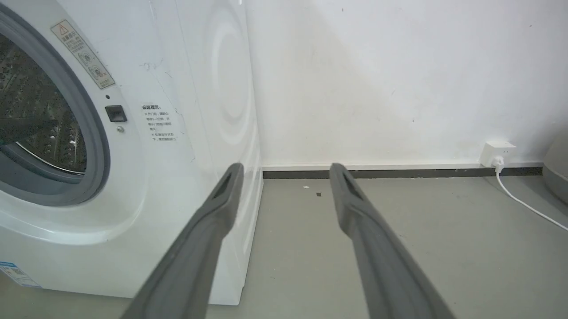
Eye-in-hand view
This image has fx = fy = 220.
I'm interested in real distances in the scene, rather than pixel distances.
Input: Between the spot at pixel 456,154 and the spot at pixel 390,81, what's the distance? Roughly is fine. Tell me briefly.
Output: They're about 423 mm apart.
Input: Roughly how far is the spot at pixel 346,301 from the spot at pixel 162,28 in the actual scene? Roughly is fine. Tell me briefly.
Output: Somewhere around 625 mm.
Input: Guess how far the spot at pixel 456,154 is from the lens. Roughly is fine. Tell me briefly.
Output: Around 833 mm.
Input: Please verify whether the lens is less than 240 mm from the spot at pixel 440,258. True or false?
Output: false
Input: Of the spot at pixel 80,247 and the spot at pixel 390,81, which sits deeper in the scene? Tell me briefly.
Output: The spot at pixel 390,81 sits farther back.
Input: I'd like the distance from the camera to the spot at pixel 437,155. Roughly is fine. Tell me briefly.
Output: Its depth is about 837 mm.
Input: If I'm looking through this camera, how far away is the spot at pixel 346,301? Roughly is fine. Tell me briefly.
Output: Approximately 514 mm.
